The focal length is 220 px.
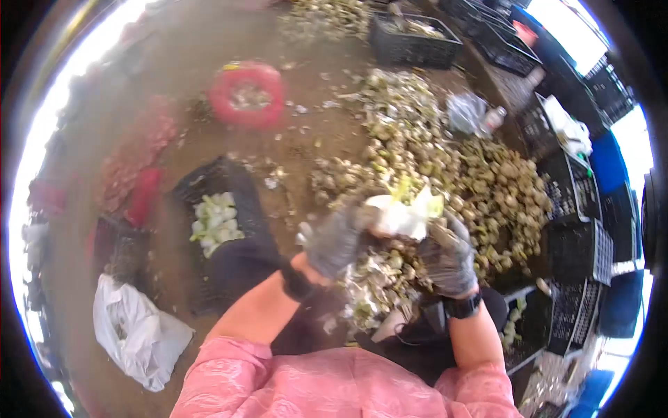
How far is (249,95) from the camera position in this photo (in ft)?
2.542

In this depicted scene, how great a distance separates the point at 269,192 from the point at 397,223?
0.587 m

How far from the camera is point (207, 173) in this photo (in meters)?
0.593

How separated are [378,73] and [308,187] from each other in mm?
615

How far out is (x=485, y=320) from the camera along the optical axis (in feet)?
0.805

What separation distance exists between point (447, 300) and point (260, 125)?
87.5 centimetres

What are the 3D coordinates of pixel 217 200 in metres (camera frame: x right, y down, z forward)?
(-0.406, -0.071, 0.675)

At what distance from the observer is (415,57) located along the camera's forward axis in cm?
79.0

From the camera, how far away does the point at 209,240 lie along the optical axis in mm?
614

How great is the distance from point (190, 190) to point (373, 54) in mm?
1034

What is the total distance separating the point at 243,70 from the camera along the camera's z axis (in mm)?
770

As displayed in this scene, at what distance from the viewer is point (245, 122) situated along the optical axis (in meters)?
0.794

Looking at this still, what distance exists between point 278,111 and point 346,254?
772 mm

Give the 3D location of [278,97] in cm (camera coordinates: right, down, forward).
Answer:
(-23.5, -53.1, 79.5)

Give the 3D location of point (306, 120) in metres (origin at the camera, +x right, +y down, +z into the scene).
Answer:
(-0.105, -0.406, 0.805)

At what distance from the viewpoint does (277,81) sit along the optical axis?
0.780m

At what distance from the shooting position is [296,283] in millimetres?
282

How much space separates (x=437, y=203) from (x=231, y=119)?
0.894m
